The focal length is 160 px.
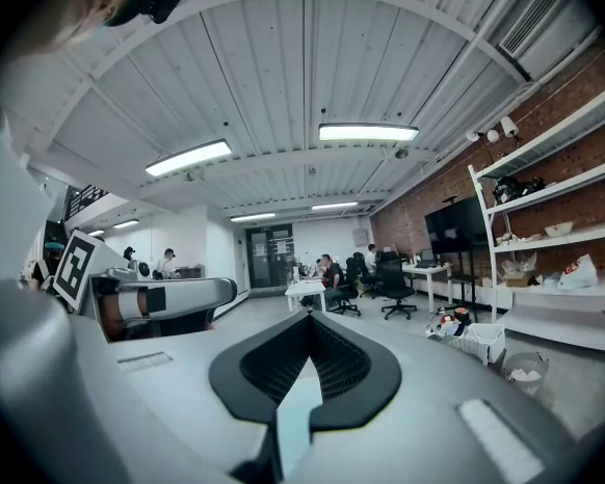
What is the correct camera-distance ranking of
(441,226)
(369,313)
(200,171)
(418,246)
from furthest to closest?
(418,246) > (369,313) > (200,171) > (441,226)

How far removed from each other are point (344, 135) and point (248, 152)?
1.442 m

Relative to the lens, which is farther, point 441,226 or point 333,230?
point 333,230

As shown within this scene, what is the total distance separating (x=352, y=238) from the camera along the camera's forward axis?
5.036m

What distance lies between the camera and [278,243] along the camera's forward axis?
5155 millimetres

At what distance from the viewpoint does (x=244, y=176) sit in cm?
275.1

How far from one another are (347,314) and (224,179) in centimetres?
355.0

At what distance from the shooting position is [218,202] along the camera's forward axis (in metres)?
3.758

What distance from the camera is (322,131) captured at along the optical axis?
55.35 inches

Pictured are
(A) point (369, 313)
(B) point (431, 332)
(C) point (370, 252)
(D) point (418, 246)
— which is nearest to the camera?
(B) point (431, 332)

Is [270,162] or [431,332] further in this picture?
[270,162]

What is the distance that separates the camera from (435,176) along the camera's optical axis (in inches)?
90.60

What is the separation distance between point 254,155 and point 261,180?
0.811m

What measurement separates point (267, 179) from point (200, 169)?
49.82 inches

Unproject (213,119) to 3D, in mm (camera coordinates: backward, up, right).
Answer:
(-1411, 1399, -1051)

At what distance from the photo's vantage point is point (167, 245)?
3.450 metres

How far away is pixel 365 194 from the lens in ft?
13.755

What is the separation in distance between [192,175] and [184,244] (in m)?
2.229

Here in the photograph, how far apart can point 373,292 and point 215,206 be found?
4.866 meters

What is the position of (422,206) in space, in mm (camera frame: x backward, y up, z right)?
(-2823, 771, 2597)

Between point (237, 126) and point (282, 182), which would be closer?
point (237, 126)

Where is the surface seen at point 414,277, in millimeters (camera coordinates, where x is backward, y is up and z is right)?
(-3273, -898, 2714)

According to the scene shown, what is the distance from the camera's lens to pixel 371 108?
4.688 feet
